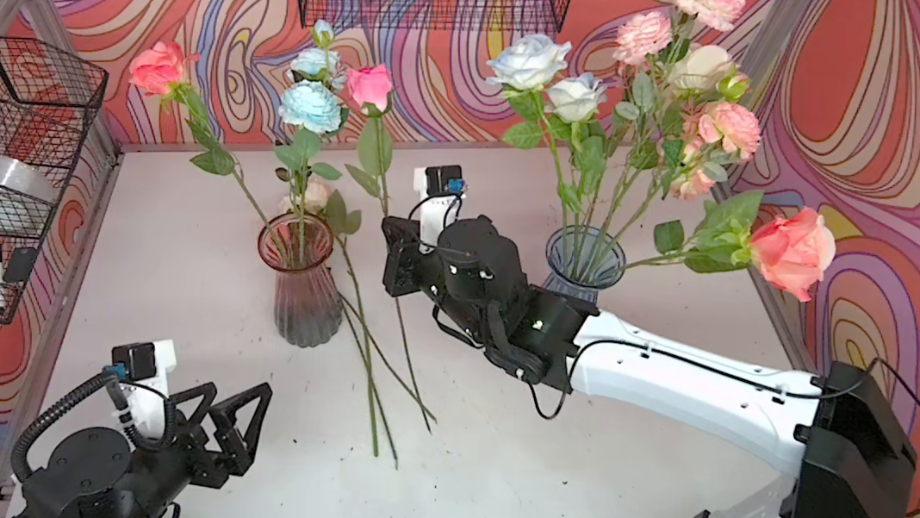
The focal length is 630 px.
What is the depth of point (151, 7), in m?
1.045
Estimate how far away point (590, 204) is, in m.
0.814
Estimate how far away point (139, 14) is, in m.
1.053
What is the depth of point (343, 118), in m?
0.794
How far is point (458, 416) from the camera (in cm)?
89.6
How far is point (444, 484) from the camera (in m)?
0.841
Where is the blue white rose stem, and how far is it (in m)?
(572, 102), 0.744 m
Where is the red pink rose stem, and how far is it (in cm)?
(158, 69), 73.5 cm
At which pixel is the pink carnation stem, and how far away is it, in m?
(656, 40), 0.699 m
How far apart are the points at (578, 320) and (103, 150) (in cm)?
100.3
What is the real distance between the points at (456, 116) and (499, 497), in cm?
69.6
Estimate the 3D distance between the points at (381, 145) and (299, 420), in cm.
42.2
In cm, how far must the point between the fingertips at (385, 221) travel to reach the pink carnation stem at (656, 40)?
36.8
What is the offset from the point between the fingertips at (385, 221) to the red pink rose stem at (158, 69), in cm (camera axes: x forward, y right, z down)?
-3.2, -26.5, -17.8
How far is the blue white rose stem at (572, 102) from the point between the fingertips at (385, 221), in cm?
26.2
